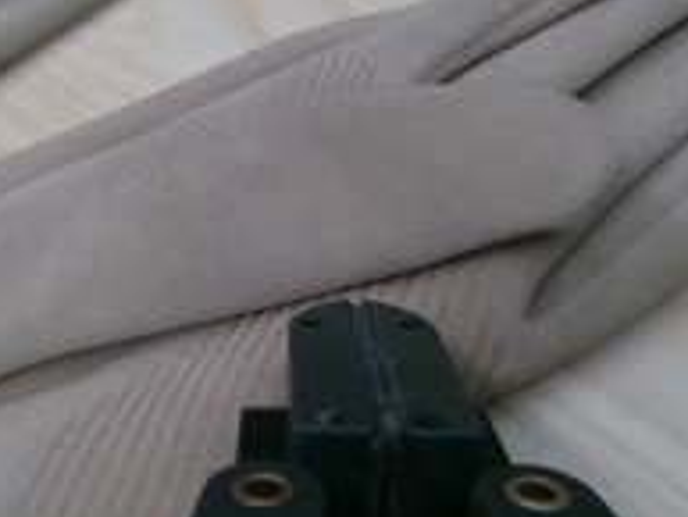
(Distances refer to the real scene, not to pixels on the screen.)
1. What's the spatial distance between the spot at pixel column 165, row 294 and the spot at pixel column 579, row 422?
64 mm.
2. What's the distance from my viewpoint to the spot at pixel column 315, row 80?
129 mm.
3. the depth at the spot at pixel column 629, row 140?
111 mm.
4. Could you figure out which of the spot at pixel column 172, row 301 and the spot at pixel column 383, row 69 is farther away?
The spot at pixel column 383, row 69.
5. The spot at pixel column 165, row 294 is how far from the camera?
101 mm.
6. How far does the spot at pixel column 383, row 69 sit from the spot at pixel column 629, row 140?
40 mm.
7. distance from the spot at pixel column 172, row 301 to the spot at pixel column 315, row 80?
48 mm.
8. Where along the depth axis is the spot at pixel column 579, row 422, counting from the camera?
118 mm.
